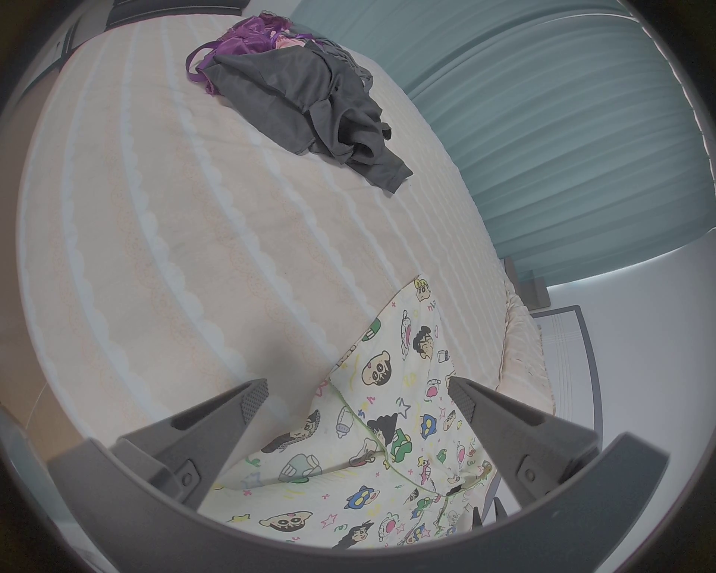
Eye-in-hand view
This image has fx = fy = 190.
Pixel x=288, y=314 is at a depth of 18 cm.
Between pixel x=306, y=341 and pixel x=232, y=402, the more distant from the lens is pixel x=306, y=341.
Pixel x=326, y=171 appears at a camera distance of 26 cm.
